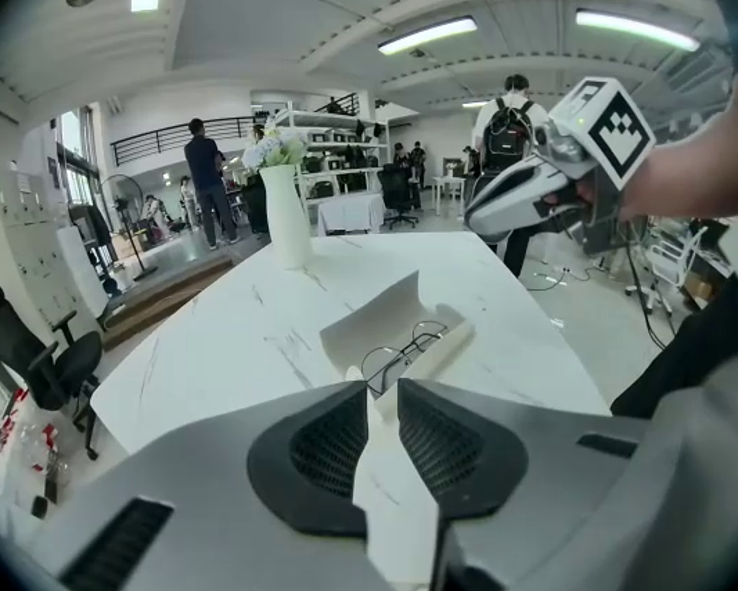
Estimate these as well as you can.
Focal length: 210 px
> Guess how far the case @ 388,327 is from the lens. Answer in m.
0.270 m.
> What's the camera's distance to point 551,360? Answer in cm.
19.5 cm.
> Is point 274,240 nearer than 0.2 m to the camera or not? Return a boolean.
False
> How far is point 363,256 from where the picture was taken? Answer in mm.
514 mm.
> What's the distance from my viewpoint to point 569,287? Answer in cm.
147.9 cm.
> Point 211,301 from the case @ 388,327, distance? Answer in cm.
39.7 cm.
